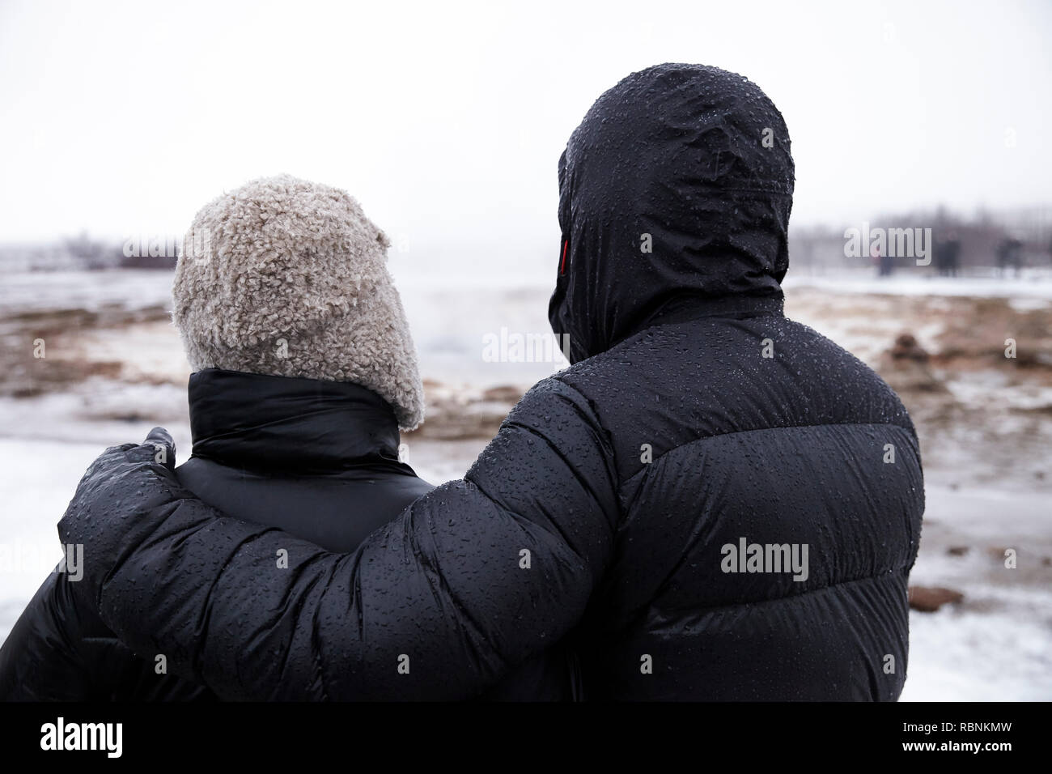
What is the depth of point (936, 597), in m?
3.607
